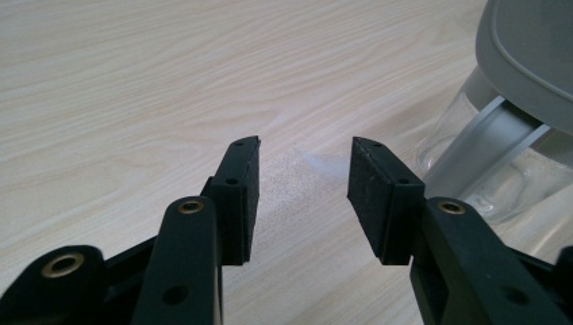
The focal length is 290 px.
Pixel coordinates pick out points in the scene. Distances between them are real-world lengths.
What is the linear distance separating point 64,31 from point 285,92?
23.3cm

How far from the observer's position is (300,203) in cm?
19.3

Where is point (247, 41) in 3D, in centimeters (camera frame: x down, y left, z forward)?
(-12.3, 3.9, 29.7)

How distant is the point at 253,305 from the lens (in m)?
0.16

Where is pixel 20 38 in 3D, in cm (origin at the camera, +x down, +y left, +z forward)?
(-11.8, 25.3, 27.8)

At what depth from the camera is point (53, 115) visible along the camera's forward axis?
0.741ft

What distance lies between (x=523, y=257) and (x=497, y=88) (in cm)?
8.0

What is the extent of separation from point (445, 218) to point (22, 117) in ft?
0.95

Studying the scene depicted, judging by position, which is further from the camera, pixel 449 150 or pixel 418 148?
pixel 418 148

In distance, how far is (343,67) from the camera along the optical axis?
0.28m

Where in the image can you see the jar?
(502, 171)

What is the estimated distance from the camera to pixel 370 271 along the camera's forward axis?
17.1cm

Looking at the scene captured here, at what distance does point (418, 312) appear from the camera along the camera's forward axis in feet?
0.52

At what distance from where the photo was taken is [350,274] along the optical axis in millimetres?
169

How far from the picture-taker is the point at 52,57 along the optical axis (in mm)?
265

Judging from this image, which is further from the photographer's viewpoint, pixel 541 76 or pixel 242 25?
pixel 242 25

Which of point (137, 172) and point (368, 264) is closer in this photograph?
point (368, 264)

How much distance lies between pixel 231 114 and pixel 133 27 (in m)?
0.17
